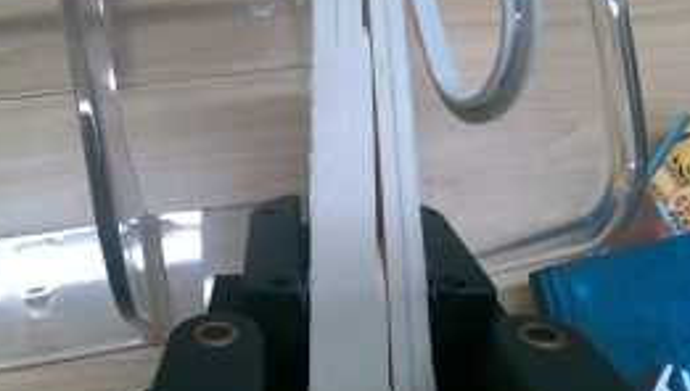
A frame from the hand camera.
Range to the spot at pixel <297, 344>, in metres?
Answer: 0.079 m or so.
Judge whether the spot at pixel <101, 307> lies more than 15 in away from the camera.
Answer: no
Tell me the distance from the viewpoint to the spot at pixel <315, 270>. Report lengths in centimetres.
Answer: The depth is 8.1 cm.
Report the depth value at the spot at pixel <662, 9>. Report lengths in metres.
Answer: Depth: 0.293 m.
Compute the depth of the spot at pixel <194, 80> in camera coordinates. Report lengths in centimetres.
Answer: I'd estimate 22.8 cm.
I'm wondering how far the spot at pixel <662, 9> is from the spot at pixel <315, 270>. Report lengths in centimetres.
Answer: Looks like 27.8 cm.
